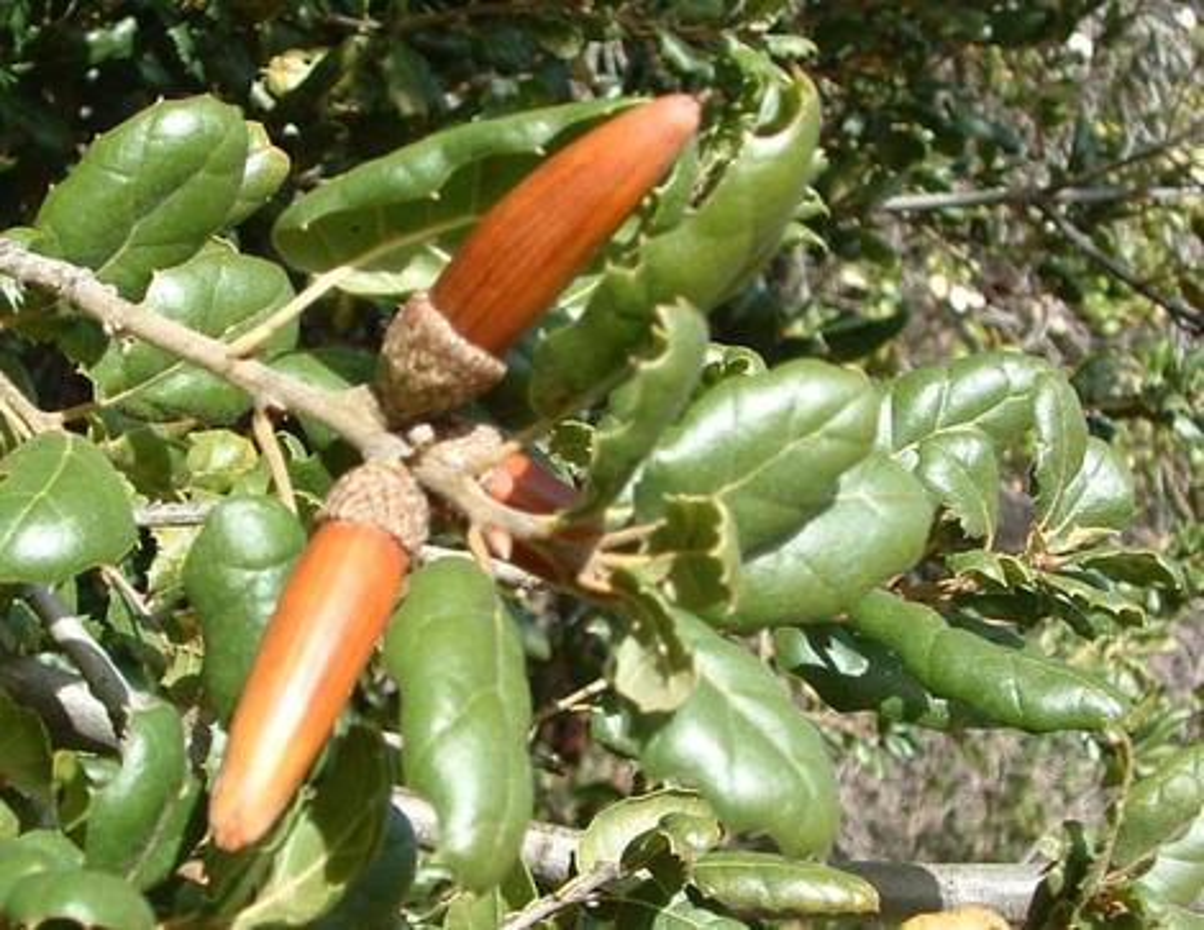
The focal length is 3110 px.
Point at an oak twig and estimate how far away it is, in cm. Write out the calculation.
Position in the image: (83, 652)
Endpoints: (29, 585), (129, 710)
Size in pixels = √((129 - 29)² + (710 - 585)²) = 160 px
True size ≈ 1.8 cm
Depth = focal length × true size / size in pixels = 3110 × 1.8 / 160 = 35.0 cm
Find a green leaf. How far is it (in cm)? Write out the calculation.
Position in the image: (421, 198)
Endpoints: (293, 265), (626, 101)
Size in pixels = √((626 - 293)² + (265 - 101)²) = 371 px
True size ≈ 3.6 cm
Depth = focal length × true size / size in pixels = 3110 × 3.6 / 371 = 30.2 cm
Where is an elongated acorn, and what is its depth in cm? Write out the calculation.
Position in the image: (318, 649)
Endpoints: (226, 849), (400, 470)
Size in pixels = √((400 - 226)² + (849 - 470)²) = 417 px
True size ≈ 3.5 cm
Depth = focal length × true size / size in pixels = 3110 × 3.5 / 417 = 26.1 cm
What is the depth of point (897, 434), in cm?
37.5
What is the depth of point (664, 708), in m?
0.274
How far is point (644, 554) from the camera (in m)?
0.274
